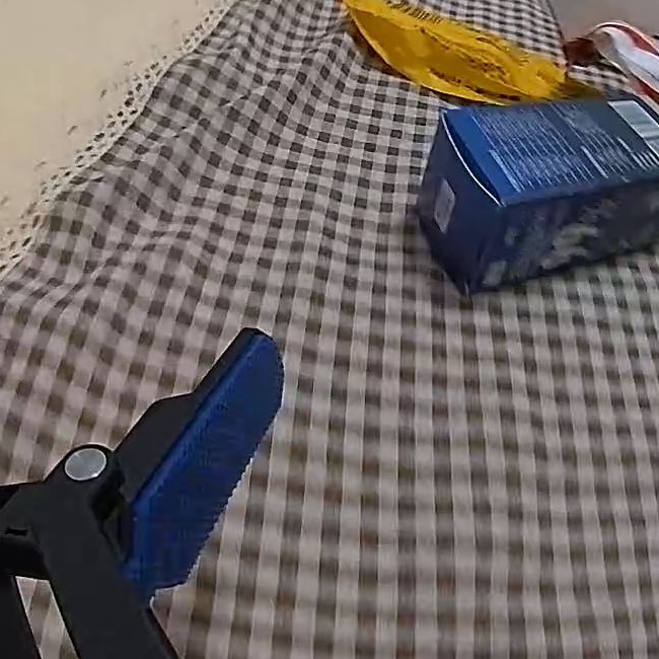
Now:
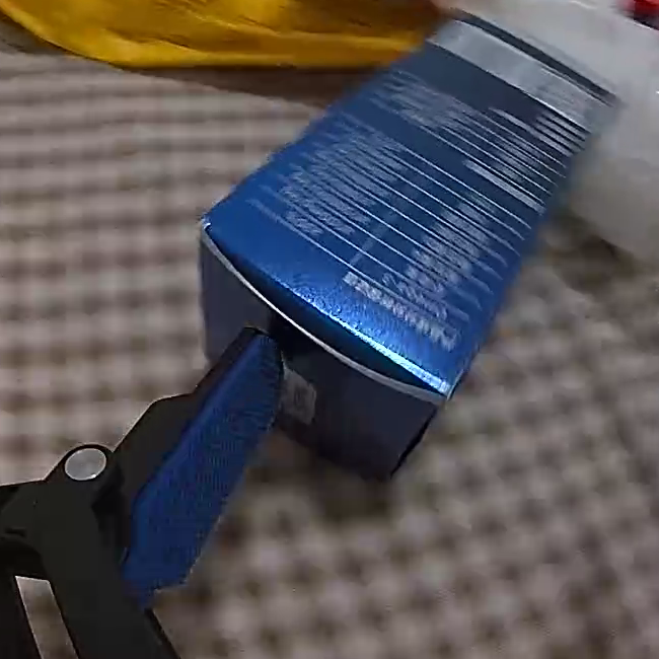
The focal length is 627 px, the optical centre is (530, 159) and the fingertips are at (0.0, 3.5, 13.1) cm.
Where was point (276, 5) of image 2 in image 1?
[539, 84]
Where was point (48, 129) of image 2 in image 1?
[391, 116]
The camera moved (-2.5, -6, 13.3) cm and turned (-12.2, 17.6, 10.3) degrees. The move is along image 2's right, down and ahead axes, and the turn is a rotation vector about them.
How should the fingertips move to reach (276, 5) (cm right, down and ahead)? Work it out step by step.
In image 1: (539, 84)
Lens distortion: too large to triangulate
Depth ≈ 23.5 cm
Right of the camera ≈ -10.4 cm
Down from the camera ≈ -6.3 cm
From the fingertips = (right, down, depth) − fingertips = (-10.4, -6.3, 23.5) − (0.0, 3.5, 13.1) = (-10.4, -9.8, 10.4) cm
Would the fingertips close on that exact spot? no
